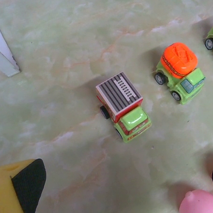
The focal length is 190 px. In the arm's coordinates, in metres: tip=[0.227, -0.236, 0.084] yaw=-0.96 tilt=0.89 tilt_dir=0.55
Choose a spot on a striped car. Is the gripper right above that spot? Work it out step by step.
Striped car: pixel (122, 106)
Spot straight below the gripper: (123, 163)
Error right in the image ≈ -0.002 m
Error up in the image ≈ 0.039 m
Image right, in the arm's axes = (cos(yaw), sin(yaw)) = (cos(-0.96), sin(-0.96)) = (0.574, -0.819)
Image up, in the arm's axes = (-sin(yaw), cos(yaw)) = (0.819, 0.574)
Move = error right × image right + error up × image up = -0.002 × (0.574, -0.819) + 0.039 × (0.819, 0.574) = (0.031, 0.024) m
Target = tip + move = (0.227, -0.236) + (0.031, 0.024) = (0.258, -0.212) m
Length of the move = √(0.031² + 0.024²) = 0.039 m
Lined up (within 0.02 m)? 0.039 ≥ 0.02, so no
